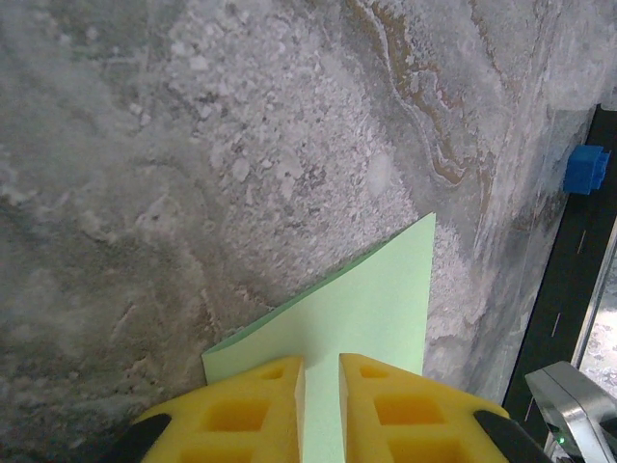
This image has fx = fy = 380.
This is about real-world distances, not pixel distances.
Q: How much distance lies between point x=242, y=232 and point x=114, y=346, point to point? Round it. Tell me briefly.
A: approx 0.03 m
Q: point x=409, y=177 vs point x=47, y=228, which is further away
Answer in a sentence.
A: It's point x=409, y=177.
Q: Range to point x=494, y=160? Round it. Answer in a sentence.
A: I'd estimate 0.18 m.
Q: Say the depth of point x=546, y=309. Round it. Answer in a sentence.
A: That's 0.35 m.
